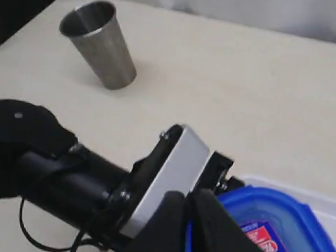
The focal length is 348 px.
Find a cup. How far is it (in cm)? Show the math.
Location: (101, 43)
Opposite edges: (83, 6), (110, 89)
Size in pixels = sqrt((110 - 83)^2 + (89 - 6)^2) = 87 px
Real size: about 13.5 cm
Depth = focal length * real size / size in pixels = 348 * 13.5 / 87 = 54.0 cm
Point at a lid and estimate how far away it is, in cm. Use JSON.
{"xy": [291, 227], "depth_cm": 21.4}
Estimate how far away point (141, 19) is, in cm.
71.1
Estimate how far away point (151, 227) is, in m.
0.089
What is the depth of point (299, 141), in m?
0.449
